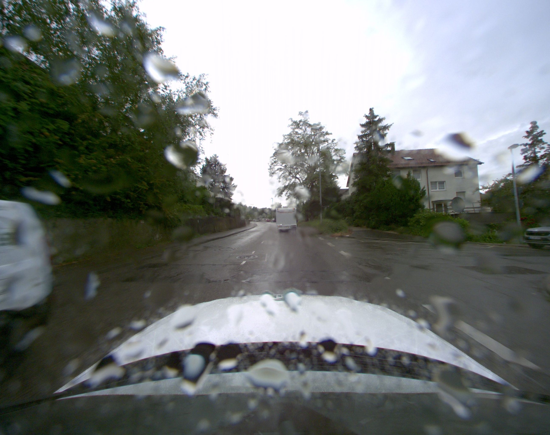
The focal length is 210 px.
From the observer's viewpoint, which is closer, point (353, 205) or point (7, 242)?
point (7, 242)

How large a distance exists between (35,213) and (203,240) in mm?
12492

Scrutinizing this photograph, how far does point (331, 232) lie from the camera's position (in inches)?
661

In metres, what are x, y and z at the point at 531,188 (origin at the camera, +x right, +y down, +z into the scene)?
(17.15, -1.86, 13.98)

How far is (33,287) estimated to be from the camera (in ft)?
7.12

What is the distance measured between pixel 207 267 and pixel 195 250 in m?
4.64

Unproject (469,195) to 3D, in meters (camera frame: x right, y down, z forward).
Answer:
(24.31, -2.57, 26.28)

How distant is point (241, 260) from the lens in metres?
7.50

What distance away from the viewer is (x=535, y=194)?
537 inches

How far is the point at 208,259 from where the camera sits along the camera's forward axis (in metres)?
7.91

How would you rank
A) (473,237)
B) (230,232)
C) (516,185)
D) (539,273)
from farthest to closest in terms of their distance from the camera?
(230,232) → (516,185) → (473,237) → (539,273)

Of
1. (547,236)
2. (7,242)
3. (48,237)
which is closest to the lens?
(7,242)

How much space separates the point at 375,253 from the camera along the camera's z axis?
29.2ft

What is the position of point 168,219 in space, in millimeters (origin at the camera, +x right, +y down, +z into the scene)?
(-7080, 216, 13172)

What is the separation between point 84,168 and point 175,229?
7.10 m

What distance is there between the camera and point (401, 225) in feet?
57.0

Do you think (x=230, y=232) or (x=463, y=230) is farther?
(x=230, y=232)

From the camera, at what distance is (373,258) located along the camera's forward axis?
7.65m

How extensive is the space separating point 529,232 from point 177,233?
20.2 m

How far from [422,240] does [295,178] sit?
89.7ft

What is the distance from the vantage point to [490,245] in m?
11.1

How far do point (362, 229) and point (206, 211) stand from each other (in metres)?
17.5

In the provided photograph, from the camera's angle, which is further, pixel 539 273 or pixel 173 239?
pixel 173 239
